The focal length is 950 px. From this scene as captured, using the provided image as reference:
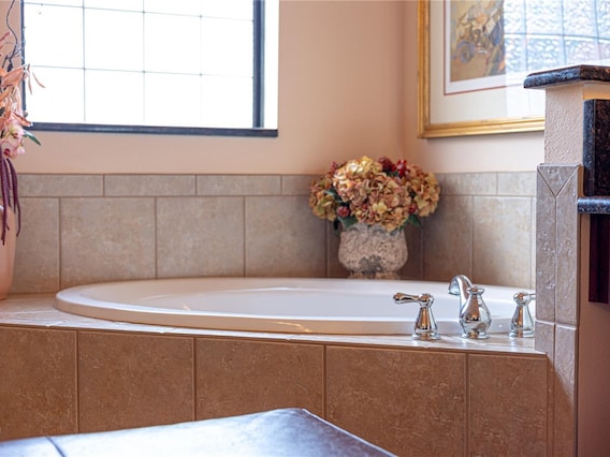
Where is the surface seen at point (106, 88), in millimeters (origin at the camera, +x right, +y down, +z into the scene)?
(-753, -533, 3627)

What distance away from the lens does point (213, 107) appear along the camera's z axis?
12.5 ft

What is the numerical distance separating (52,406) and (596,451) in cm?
141

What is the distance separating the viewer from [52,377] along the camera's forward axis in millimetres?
2576

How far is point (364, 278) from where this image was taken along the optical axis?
3.62 meters

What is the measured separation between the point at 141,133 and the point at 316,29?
2.75ft

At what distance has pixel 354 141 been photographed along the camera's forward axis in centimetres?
390

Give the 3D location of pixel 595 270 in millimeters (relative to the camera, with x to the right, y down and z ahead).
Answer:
(655, 96, 2147)

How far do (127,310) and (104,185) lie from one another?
3.01 ft

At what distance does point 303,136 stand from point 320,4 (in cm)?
53

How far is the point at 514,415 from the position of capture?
2.22 meters

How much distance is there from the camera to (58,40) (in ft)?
11.6

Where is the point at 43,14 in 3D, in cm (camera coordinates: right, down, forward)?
(-96, -79, 350)

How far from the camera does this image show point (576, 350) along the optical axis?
2.16 metres

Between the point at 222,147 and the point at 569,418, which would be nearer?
the point at 569,418

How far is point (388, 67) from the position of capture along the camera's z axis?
3.93 m

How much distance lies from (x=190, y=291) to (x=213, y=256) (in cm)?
26

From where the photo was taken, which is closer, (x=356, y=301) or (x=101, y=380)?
(x=101, y=380)

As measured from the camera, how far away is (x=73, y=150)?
3.42 m

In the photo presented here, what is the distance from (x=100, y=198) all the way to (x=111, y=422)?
1.15 m
